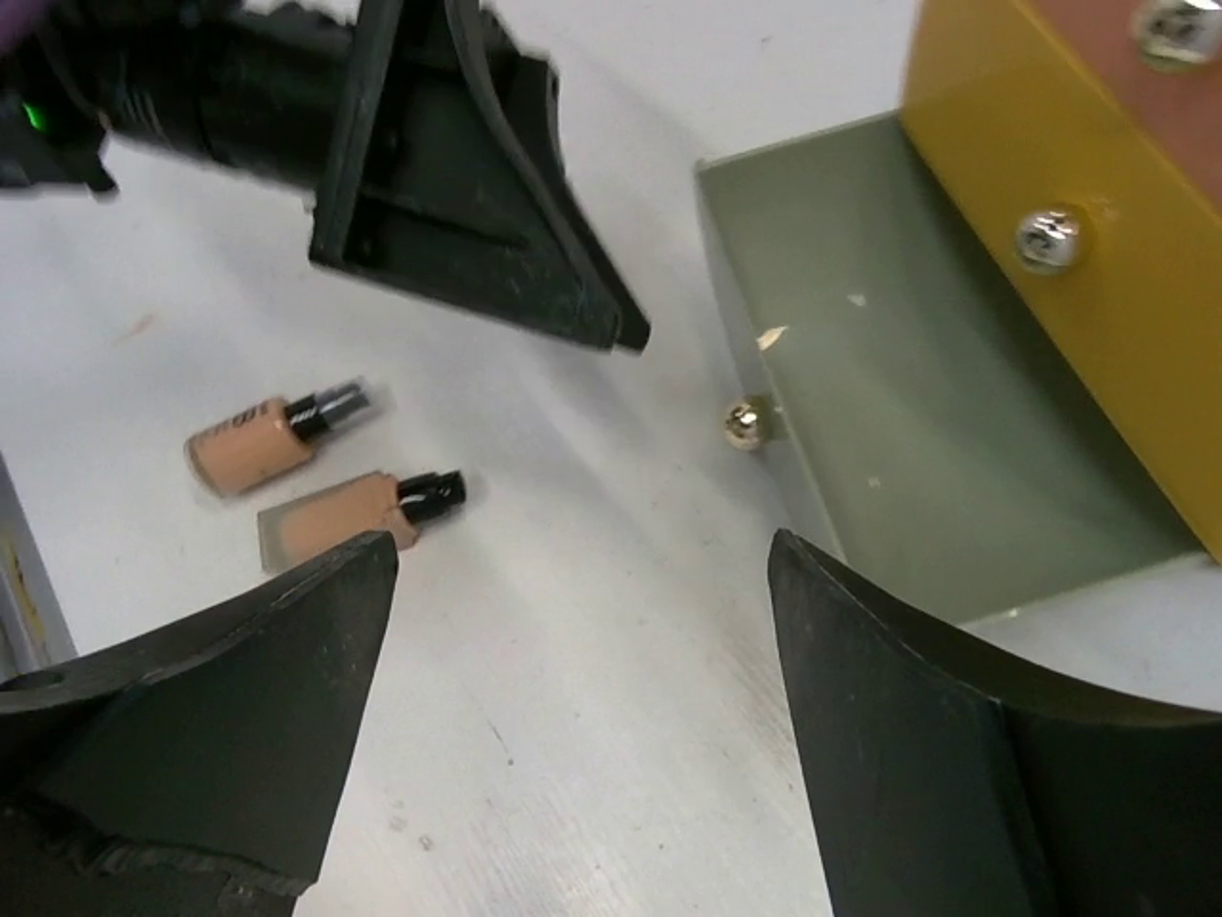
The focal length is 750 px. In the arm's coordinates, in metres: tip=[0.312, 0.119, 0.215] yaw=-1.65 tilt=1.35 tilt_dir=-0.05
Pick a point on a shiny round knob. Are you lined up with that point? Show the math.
Shiny round knob: pixel (1051, 237)
Spot straight below the gripper: (657, 707)
Gap right in the image: about 0.137 m
Gap up in the image: about 0.118 m
Image right, in the arm's axes = (cos(yaw), sin(yaw)) = (cos(-1.65), sin(-1.65)) = (-0.079, -0.997)
Image up, in the arm's axes = (-sin(yaw), cos(yaw)) = (0.997, -0.079)
Move = gap right * image right + gap up * image up = 0.137 * (-0.079, -0.997) + 0.118 * (0.997, -0.079) = (0.107, -0.146) m
New position = tip + move = (0.312, 0.119) + (0.107, -0.146) = (0.419, -0.027) m
Distance to move = sqrt(0.107^2 + (-0.146)^2) = 0.181 m
Lined up (within 0.02 m)? 0.181 >= 0.02, so no
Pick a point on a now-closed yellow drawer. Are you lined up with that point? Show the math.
Now-closed yellow drawer: pixel (1020, 132)
Spot straight below the gripper: (657, 707)
Gap right in the image: about 0.135 m
Gap up in the image: about 0.158 m
Image right, in the arm's axes = (cos(yaw), sin(yaw)) = (cos(-1.65), sin(-1.65)) = (-0.079, -0.997)
Image up, in the arm's axes = (-sin(yaw), cos(yaw)) = (0.997, -0.079)
Move = gap right * image right + gap up * image up = 0.135 * (-0.079, -0.997) + 0.158 * (0.997, -0.079) = (0.147, -0.147) m
New position = tip + move = (0.312, 0.119) + (0.147, -0.147) = (0.459, -0.028) m
Distance to move = sqrt(0.147^2 + (-0.147)^2) = 0.208 m
Lined up (within 0.02 m)? 0.208 >= 0.02, so no
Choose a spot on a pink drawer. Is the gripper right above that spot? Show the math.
Pink drawer: pixel (1173, 104)
Spot straight below the gripper: (657, 707)
Gap right in the image: about 0.150 m
Gap up in the image: about 0.119 m
Image right, in the arm's axes = (cos(yaw), sin(yaw)) = (cos(-1.65), sin(-1.65)) = (-0.079, -0.997)
Image up, in the arm's axes = (-sin(yaw), cos(yaw)) = (0.997, -0.079)
Move = gap right * image right + gap up * image up = 0.150 * (-0.079, -0.997) + 0.119 * (0.997, -0.079) = (0.107, -0.159) m
New position = tip + move = (0.312, 0.119) + (0.107, -0.159) = (0.419, -0.040) m
Distance to move = sqrt(0.107^2 + (-0.159)^2) = 0.192 m
Lined up (within 0.02 m)? 0.192 >= 0.02, so no
